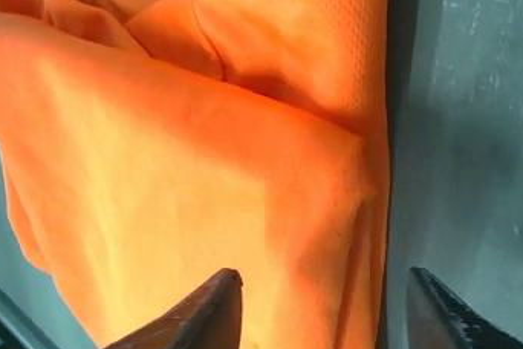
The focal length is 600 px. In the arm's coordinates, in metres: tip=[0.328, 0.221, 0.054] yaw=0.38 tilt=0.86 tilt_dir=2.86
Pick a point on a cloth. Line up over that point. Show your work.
Cloth: at (187, 124)
Going straight down, the gripper lands at: (416, 229)
Error right in the image ≈ -0.058 m
Error up in the image ≈ 0.028 m
Image right, in the arm's axes = (cos(yaw), sin(yaw)) = (cos(0.38), sin(0.38)) = (0.929, 0.371)
Image up, in the arm's axes = (-sin(yaw), cos(yaw)) = (-0.371, 0.929)
Move = error right × image right + error up × image up = -0.058 × (0.929, 0.371) + 0.028 × (-0.371, 0.929) = (-0.064, 0.004) m
Goal = tip + move = (0.328, 0.221) + (-0.064, 0.004) = (0.264, 0.225) m
Distance to move = √((-0.064)² + 0.004²) = 0.064 m
Lined up already (within 0.02 m)? 0.064 ≥ 0.02, so no
